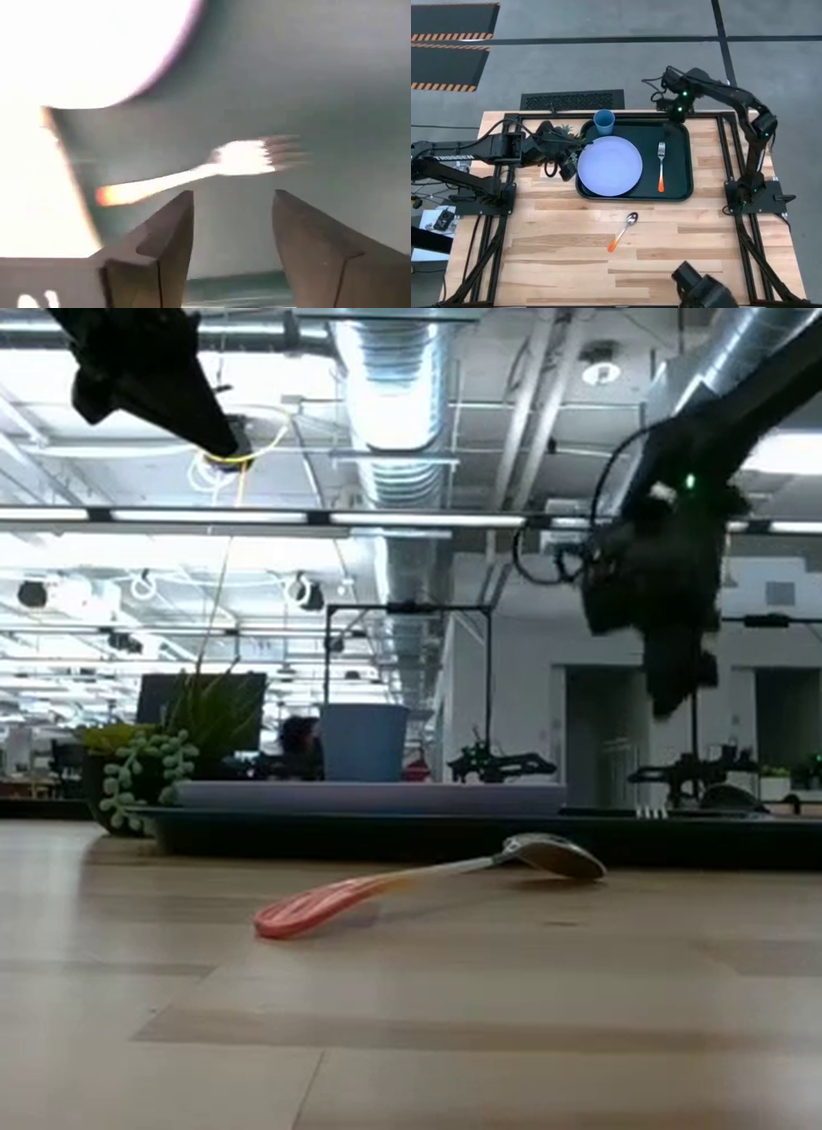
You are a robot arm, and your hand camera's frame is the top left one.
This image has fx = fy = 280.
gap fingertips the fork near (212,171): 12 cm.
